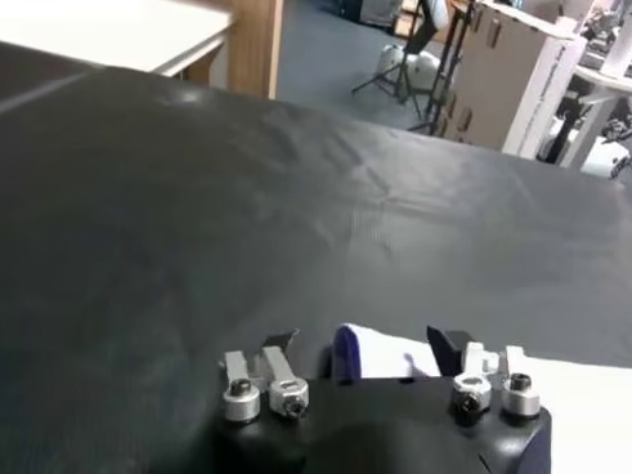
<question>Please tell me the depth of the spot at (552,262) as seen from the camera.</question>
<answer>35.6 cm</answer>
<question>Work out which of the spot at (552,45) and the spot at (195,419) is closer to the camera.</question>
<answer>the spot at (195,419)</answer>
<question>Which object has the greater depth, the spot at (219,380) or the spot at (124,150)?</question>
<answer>the spot at (124,150)</answer>
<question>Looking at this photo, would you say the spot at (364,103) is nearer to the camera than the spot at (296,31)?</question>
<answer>yes</answer>
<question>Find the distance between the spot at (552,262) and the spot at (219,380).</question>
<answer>29.7 cm</answer>
